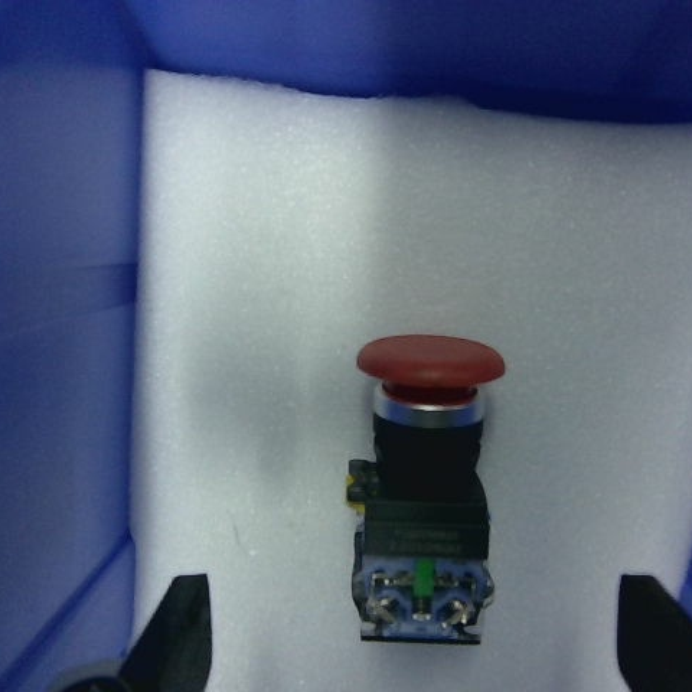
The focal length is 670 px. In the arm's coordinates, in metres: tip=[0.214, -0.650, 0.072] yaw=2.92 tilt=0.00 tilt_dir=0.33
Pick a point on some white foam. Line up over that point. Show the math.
White foam: pixel (317, 227)
Spot straight below the gripper: (417, 564)
Gap right in the image: about -0.025 m
Gap up in the image: about 0.089 m
Image right, in the arm's axes = (cos(yaw), sin(yaw)) = (cos(2.92), sin(2.92)) = (-0.976, 0.220)
Image up, in the arm's axes = (-sin(yaw), cos(yaw)) = (-0.220, -0.976)
Move = gap right * image right + gap up * image up = -0.025 * (-0.976, 0.220) + 0.089 * (-0.220, -0.976) = (0.005, -0.092) m
Goal = tip + move = (0.214, -0.650) + (0.005, -0.092) = (0.219, -0.742) m
Distance to move = sqrt(0.005^2 + (-0.092)^2) = 0.092 m
Lined up before the move (within 0.02 m)? 0.092 >= 0.02, so no
